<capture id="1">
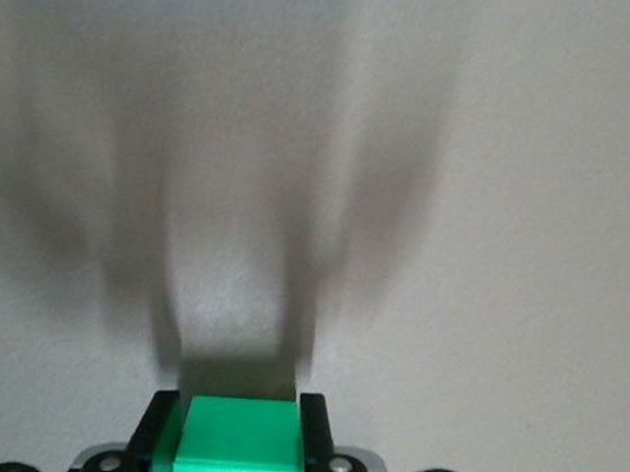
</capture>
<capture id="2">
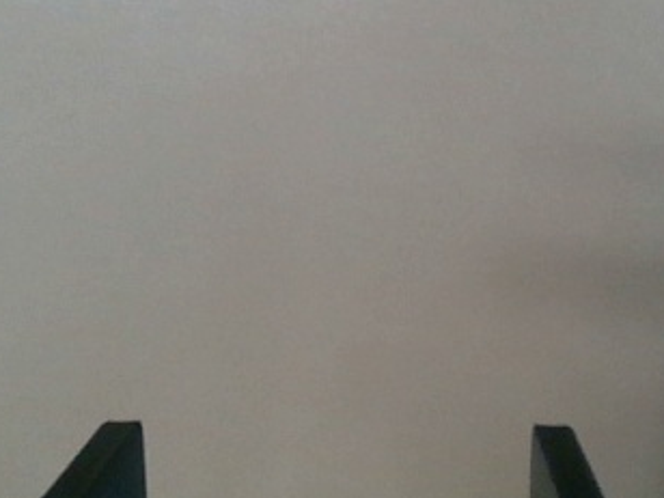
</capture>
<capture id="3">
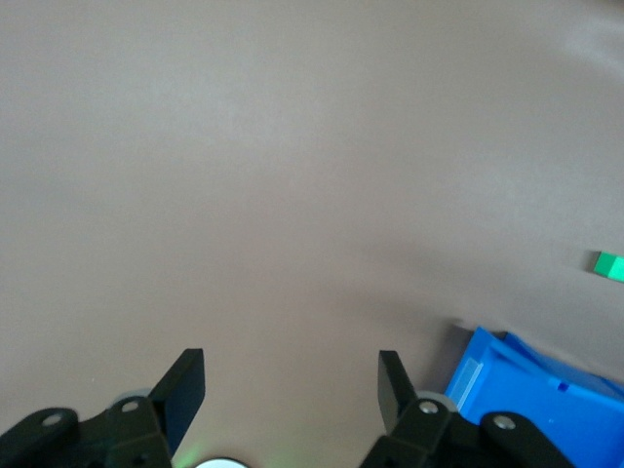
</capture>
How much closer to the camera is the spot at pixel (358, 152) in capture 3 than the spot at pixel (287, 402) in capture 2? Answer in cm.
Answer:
9.0 cm
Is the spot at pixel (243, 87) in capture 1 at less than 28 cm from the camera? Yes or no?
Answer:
Yes
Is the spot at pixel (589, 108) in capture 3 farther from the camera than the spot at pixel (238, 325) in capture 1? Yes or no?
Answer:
Yes
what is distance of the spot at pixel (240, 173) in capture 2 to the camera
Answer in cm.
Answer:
63.9 cm
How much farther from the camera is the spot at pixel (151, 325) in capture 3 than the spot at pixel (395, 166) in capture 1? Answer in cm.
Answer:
51.1 cm
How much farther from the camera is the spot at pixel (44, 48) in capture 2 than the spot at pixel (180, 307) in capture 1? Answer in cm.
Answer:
47.9 cm
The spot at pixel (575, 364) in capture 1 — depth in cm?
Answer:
17.5 cm
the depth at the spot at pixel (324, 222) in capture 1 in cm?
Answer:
15.1 cm
